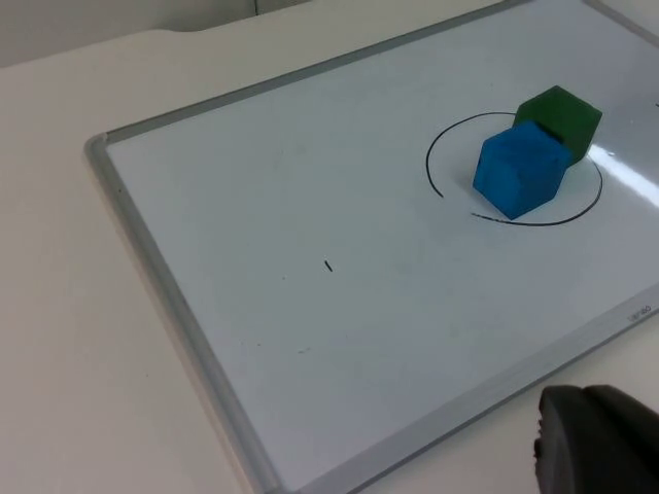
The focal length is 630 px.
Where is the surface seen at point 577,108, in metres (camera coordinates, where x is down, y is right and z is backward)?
(-0.123, 0.199, -0.521)

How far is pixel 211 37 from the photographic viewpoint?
693mm

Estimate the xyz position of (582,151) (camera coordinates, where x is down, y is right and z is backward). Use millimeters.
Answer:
(-91, 211, -542)

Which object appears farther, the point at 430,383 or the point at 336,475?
the point at 430,383

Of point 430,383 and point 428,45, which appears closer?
point 430,383

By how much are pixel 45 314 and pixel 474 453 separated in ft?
1.014

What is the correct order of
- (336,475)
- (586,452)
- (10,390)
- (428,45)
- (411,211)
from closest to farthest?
(586,452) → (336,475) → (10,390) → (411,211) → (428,45)

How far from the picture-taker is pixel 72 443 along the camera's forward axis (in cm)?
39.2

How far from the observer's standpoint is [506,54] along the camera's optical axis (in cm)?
66.8

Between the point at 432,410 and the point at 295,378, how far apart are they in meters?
0.092

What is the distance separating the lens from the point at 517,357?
431 mm

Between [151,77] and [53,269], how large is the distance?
253mm

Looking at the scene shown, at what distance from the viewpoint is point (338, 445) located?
391 millimetres

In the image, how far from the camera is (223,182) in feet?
1.778

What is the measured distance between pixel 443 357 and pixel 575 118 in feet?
0.759

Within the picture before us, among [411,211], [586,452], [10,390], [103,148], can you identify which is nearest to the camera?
[586,452]

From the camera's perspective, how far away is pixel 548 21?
2.329 ft

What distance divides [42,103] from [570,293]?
20.08 inches

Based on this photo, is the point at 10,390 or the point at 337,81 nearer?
the point at 10,390

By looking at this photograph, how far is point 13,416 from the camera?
0.403 m

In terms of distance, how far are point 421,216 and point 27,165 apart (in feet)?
1.134

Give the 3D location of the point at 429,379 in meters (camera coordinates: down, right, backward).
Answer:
(0.080, 0.064, -0.420)

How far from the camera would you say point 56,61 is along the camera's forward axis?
662 mm
